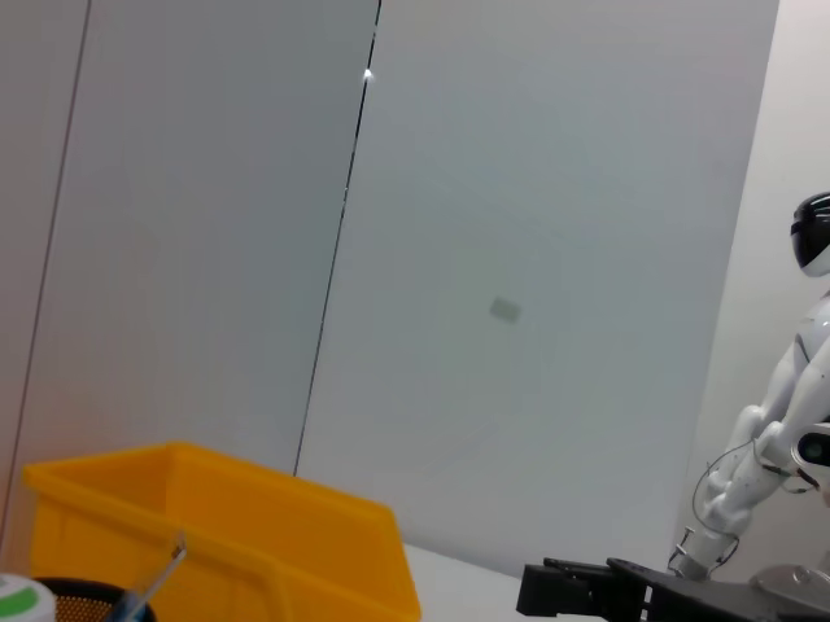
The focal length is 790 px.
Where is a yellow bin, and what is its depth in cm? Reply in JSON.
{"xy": [222, 520], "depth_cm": 57.0}
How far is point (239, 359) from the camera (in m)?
0.728
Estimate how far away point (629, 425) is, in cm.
78.8
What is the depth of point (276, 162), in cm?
72.3
